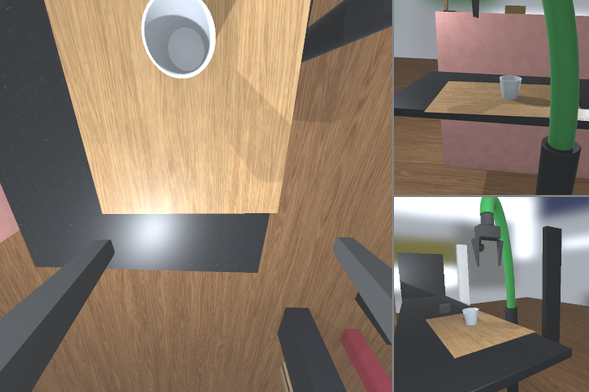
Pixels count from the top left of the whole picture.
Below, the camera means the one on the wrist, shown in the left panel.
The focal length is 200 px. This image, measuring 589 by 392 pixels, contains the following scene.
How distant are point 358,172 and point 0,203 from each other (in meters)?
1.564

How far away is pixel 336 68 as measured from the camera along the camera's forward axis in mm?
895

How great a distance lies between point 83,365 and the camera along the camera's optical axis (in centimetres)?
212.7

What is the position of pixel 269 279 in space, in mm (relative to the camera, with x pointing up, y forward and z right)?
(-644, 1503, 572)

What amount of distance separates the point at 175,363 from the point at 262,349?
869 mm

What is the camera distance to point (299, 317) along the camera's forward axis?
1543mm

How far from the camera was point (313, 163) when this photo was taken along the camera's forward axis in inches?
43.15

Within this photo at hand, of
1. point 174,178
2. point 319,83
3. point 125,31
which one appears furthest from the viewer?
point 319,83

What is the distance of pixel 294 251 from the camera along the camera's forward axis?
137.4 centimetres

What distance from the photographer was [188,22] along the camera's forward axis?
27.9cm

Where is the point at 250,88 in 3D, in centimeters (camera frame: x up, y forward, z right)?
(17.4, 32.0, 8.9)

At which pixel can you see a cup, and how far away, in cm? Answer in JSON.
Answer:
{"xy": [178, 36], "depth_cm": 29.9}

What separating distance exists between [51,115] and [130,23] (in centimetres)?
19.3

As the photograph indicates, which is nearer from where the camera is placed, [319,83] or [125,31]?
[125,31]

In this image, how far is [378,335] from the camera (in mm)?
1726

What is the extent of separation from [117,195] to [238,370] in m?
2.523

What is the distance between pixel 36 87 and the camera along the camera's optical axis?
353mm
